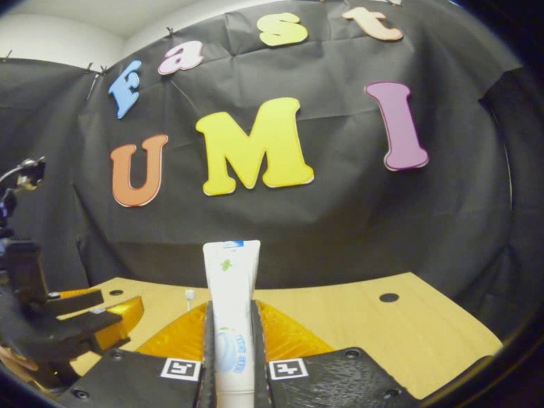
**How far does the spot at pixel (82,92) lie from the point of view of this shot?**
Along the camera's viewing axis, the spot at pixel (82,92) is 841mm out.

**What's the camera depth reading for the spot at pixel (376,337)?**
In camera coordinates, the spot at pixel (376,337) has a depth of 319mm.

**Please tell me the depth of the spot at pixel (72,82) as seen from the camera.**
The distance from the camera to the spot at pixel (72,82) is 755mm.

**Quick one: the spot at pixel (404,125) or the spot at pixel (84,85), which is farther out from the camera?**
As for the spot at pixel (84,85) and the spot at pixel (404,125), the farther away is the spot at pixel (84,85).

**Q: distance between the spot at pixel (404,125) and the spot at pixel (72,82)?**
The direct distance between the spot at pixel (404,125) and the spot at pixel (72,82) works out to 1776mm.

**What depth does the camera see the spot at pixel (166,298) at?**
The z-distance from the camera to the spot at pixel (166,298) is 576mm.

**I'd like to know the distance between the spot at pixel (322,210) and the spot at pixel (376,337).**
A straight line from the spot at pixel (322,210) to the spot at pixel (376,337) would be 409mm long.

